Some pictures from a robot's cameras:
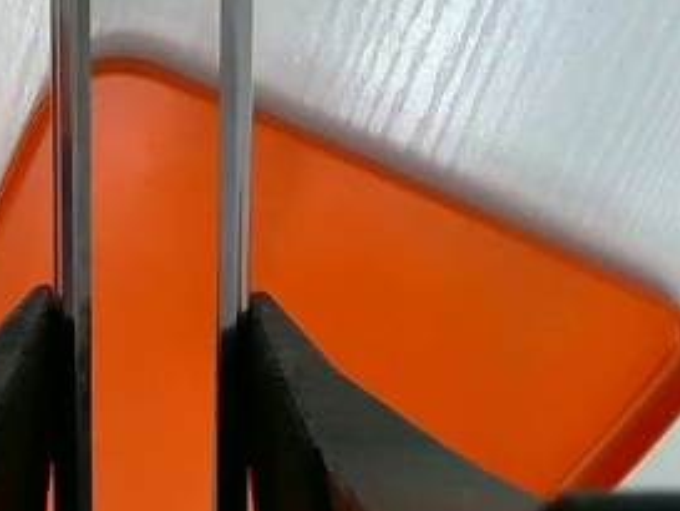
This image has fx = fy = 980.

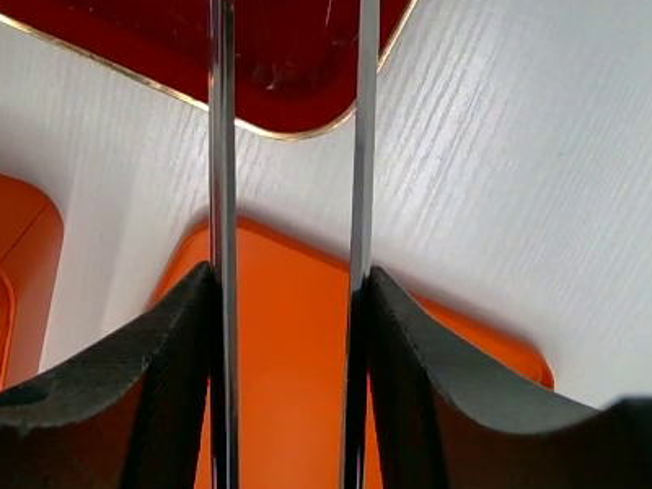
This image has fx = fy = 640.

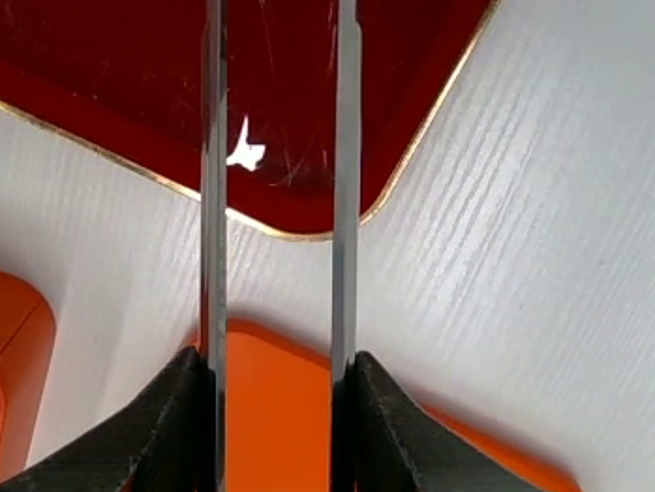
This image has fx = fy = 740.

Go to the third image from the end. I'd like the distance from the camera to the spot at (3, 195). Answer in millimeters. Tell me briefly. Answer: I'd estimate 230 mm.
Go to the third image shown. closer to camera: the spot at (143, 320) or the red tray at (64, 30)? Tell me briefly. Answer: That's the red tray at (64, 30).
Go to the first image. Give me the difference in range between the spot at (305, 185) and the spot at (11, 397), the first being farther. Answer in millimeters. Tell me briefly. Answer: Approximately 142 mm.
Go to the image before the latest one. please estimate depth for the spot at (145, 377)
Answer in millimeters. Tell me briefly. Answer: Around 81 mm.
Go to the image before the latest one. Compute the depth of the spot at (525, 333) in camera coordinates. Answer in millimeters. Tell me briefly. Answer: 299 mm.
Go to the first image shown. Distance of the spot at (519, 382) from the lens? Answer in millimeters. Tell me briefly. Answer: It's 279 mm away.
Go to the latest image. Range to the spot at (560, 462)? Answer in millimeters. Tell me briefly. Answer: Depth: 304 mm.
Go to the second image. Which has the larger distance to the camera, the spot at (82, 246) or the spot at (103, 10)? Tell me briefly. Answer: The spot at (82, 246) is further.
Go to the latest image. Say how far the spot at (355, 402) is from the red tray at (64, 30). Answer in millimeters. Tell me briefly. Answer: About 175 mm apart.
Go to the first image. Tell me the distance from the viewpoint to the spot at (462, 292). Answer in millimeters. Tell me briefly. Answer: It's roughly 261 mm from the lens.
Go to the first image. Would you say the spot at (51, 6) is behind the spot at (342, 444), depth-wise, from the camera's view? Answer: yes
